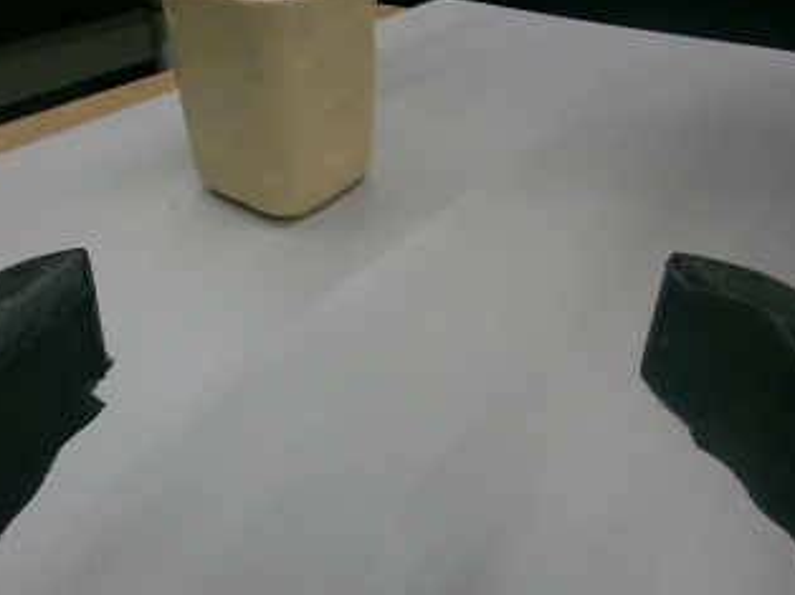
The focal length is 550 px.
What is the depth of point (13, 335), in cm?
6.7
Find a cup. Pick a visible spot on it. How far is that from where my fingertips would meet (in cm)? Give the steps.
Where the fingertips would meet: pixel (384, 322), depth ≈ 11.2 cm
Cup: pixel (274, 94), depth ≈ 23.9 cm
Forward = object depth - fingertip depth = 23.9 - 11.2 = 12.7 cm
Right of the fingertips ≈ -3.6 cm
Down from the fingertips ≈ -9.2 cm
Straight-line distance = √(forward² + right² + down²) = √(12.7² + (-3.6)² + (-9.2)²) = 16.1 cm
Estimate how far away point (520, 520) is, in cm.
16.4
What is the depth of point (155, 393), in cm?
20.3
